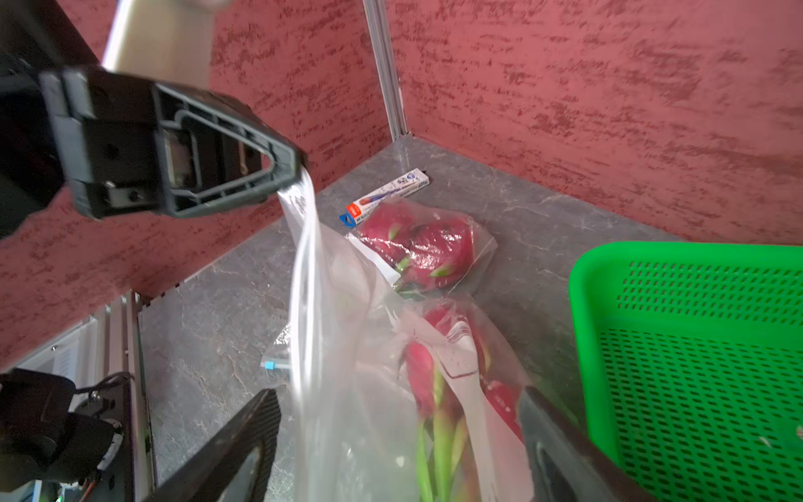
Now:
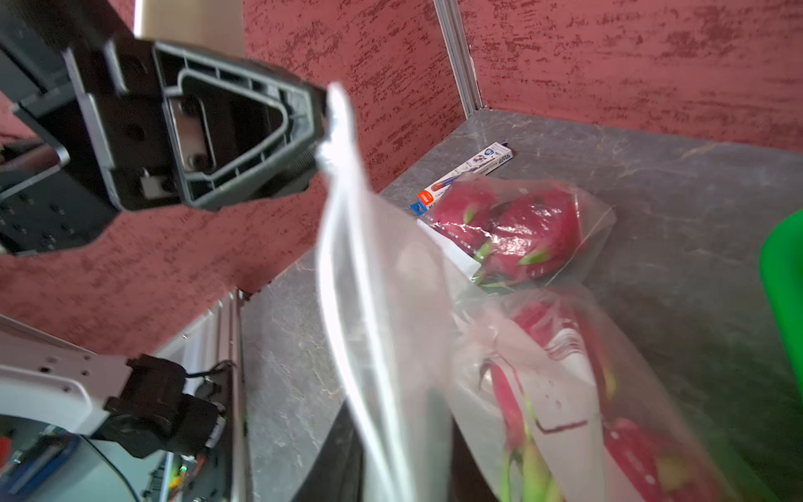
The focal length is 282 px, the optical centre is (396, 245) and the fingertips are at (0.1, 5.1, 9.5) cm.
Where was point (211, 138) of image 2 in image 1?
[198, 164]
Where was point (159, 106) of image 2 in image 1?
[150, 134]
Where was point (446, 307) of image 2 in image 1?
[369, 312]
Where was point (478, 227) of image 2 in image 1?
[400, 244]
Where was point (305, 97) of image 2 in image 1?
[290, 153]
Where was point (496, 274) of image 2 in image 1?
[412, 283]
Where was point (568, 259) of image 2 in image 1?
[464, 273]
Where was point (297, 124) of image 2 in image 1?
[280, 168]
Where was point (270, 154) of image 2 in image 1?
[255, 184]
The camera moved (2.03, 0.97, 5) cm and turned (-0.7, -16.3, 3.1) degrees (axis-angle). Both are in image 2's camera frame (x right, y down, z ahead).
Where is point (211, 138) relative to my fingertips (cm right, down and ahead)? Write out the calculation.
Same point in image 1: (198, 164)
Lens distortion: small
Without the rotation = (198, 164) rotated by (0.7, 16.3, -3.1) degrees = (296, 179)
Disparity in x = 296 - 211 = 85 px
Pixels from centre = 296 - 396 = -100 px
Depth = (focal length * move right - pixels from centre * move ahead) / disparity = (282 * 2.03 - (-100) * 5) / 85 = (572.46 - (-500)) / 85 = 1072.46 / 85 = 12.6 cm
Right of the camera ~ -8.3 cm
Down from the camera ~ -4.5 cm
Offset = (right, down, depth) - fingertips = (-8.3, -4.5, 12.6) - (0.1, 5.1, 9.5) = (-8.4, -9.6, 3.1) cm
Between the fingers? no
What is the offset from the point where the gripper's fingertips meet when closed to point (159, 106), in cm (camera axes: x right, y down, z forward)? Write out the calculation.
Same point in image 1: (150, 134)
Lens distortion: small
Without the rotation = (150, 134) rotated by (0.7, 16.3, -3.1) degrees = (261, 159)
Disparity in x = 261 - 159 = 102 px
Pixels from centre = 261 - 396 = -135 px
Depth = (focal length * move right - pixels from centre * move ahead) / disparity = (282 * 2.03 - (-135) * 5) / 102 = (572.46 - (-675)) / 102 = 1247.46 / 102 = 12.2 cm
Right of the camera ~ -10.3 cm
Down from the camera ~ -5.7 cm
Offset = (right, down, depth) - fingertips = (-10.3, -5.7, 12.2) - (0.1, 5.1, 9.5) = (-10.4, -10.8, 2.7) cm
Between the fingers? no
